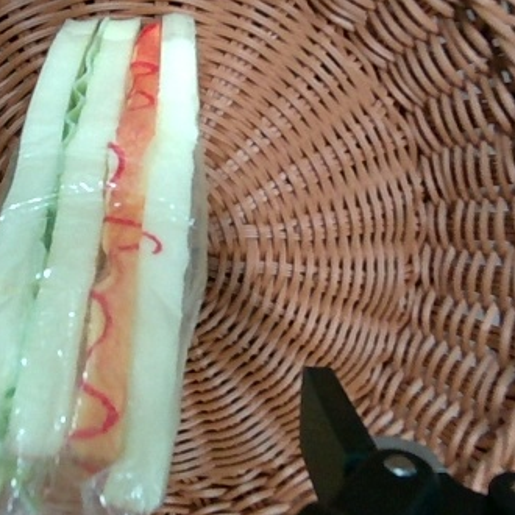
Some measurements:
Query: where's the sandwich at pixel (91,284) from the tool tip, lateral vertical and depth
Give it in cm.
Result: left: 0.7, then up: 3.0, then back: 1.3
